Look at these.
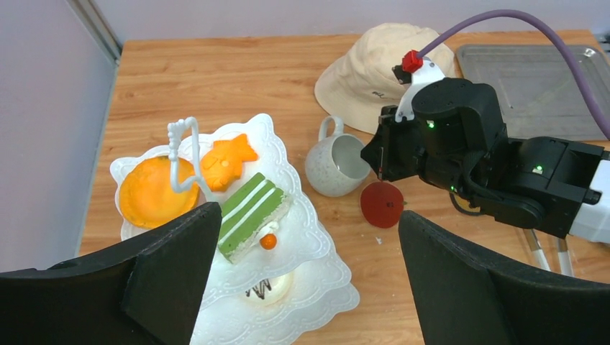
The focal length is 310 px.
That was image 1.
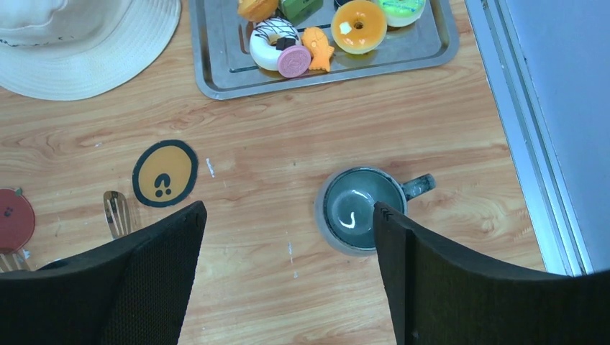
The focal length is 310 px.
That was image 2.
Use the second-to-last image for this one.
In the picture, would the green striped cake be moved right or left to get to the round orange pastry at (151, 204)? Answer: left
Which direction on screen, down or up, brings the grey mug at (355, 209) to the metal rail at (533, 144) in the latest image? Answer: up
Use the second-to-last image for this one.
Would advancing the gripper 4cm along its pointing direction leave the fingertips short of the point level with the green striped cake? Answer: yep
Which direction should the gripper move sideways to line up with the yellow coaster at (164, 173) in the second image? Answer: left
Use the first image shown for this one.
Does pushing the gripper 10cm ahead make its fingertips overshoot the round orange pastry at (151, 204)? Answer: yep
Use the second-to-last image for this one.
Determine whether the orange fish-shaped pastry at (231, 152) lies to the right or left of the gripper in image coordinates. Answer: left
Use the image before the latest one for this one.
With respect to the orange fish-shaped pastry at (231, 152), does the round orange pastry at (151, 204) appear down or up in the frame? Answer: down
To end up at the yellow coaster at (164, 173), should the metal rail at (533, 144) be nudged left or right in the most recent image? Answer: left
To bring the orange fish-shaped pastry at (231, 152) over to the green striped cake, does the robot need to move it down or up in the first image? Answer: down
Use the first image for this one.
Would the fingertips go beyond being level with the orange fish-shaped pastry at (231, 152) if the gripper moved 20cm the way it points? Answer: yep
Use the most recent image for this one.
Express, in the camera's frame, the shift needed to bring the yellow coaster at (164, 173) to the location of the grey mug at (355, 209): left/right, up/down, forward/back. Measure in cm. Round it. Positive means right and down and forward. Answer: [24, 4, -3]
